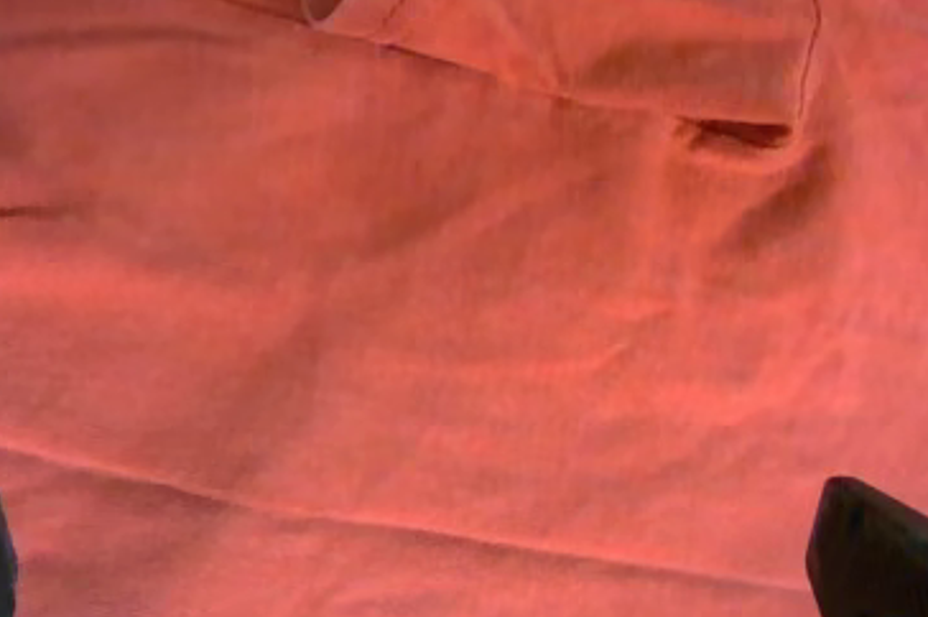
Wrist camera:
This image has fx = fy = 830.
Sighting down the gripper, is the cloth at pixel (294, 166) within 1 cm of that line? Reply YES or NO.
NO.

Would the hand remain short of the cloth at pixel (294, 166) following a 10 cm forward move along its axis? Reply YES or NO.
NO.

